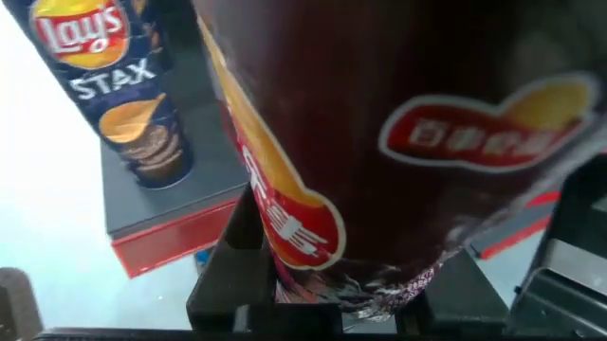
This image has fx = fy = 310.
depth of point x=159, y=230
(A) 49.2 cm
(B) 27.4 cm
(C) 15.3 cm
(B) 27.4 cm
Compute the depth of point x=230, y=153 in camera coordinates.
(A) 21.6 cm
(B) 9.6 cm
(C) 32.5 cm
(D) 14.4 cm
(C) 32.5 cm
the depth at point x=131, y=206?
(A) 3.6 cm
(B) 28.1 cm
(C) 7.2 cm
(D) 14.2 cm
(B) 28.1 cm
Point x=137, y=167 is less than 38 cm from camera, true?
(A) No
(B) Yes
(B) Yes
